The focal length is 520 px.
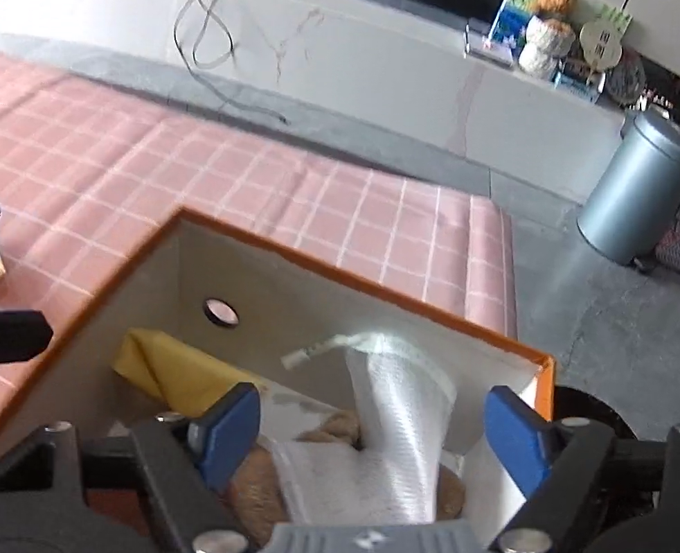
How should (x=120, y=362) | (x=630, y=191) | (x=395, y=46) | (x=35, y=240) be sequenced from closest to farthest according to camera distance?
(x=120, y=362) → (x=35, y=240) → (x=630, y=191) → (x=395, y=46)

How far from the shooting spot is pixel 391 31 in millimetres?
1272

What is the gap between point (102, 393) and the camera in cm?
24.0

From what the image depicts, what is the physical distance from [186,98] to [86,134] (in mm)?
979

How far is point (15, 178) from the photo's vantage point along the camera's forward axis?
0.402m

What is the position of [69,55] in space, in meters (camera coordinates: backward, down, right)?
(-1.417, -0.711, -0.894)

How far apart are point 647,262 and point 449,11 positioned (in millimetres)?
970

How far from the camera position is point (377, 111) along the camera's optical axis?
143.5cm

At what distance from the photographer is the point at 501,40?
1.411 meters

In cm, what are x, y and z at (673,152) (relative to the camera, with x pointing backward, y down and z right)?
(-106.7, -31.1, 82.2)

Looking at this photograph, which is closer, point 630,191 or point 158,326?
point 158,326

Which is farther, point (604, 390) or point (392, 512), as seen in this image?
point (604, 390)

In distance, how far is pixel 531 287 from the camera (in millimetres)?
1141

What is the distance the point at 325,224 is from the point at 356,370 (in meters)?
0.209

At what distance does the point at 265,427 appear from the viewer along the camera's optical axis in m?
0.299

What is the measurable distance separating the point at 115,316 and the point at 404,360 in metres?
0.145

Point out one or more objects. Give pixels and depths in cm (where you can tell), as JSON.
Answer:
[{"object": "yellow cloth", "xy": [174, 366], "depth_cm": 24.4}, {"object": "pink checked tablecloth", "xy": [104, 165], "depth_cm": 44.3}, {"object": "long white TV bench", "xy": [312, 39], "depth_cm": 133.3}, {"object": "white mesh bag", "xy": [397, 428]}, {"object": "orange-rimmed box", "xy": [312, 261], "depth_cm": 25.2}, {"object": "grey bin", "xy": [631, 186], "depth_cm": 118.2}]

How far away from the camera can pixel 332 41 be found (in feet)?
4.353
